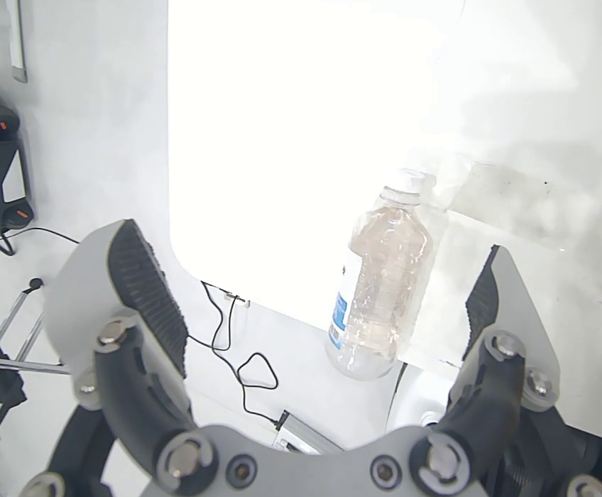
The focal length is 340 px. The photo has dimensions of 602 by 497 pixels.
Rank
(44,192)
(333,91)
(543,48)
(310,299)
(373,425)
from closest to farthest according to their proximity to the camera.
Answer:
(543,48) → (333,91) → (310,299) → (373,425) → (44,192)

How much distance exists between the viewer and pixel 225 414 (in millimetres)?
1463

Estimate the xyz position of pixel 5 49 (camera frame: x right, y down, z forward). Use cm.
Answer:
(-127.8, -85.2, 138.4)

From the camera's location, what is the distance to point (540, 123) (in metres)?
0.227

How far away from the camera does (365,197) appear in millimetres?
303

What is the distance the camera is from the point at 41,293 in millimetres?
1796

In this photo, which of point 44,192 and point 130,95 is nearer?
point 130,95

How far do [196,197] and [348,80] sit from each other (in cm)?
21.2

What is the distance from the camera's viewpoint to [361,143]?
0.289 m

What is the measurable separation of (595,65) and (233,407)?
1.530 meters

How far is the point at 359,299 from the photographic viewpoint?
10.94 inches

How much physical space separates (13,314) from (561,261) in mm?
2201

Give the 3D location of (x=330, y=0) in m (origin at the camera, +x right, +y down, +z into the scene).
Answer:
(0.023, -0.202, 0.261)

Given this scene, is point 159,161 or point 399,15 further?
point 159,161

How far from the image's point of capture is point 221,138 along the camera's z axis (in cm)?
35.1

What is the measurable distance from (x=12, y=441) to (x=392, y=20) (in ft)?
13.387

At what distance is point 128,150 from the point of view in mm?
1261
